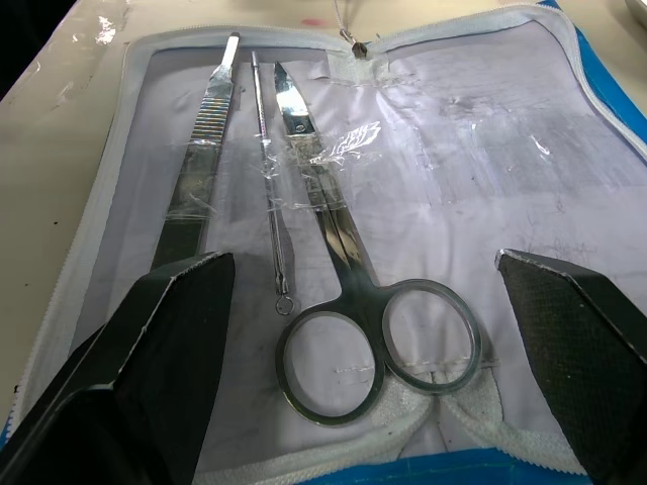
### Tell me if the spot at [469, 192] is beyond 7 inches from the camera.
No.

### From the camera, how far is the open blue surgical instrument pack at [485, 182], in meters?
Close to 0.126 meters.

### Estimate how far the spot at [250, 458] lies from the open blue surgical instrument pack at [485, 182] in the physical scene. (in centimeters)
That's roughly 10.1 centimeters.

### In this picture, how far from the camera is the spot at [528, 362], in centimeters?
9.2 centimeters or so.

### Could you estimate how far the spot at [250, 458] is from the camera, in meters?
Roughly 0.082 meters.

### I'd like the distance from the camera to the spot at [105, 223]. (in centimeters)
I'd estimate 12.1 centimeters.

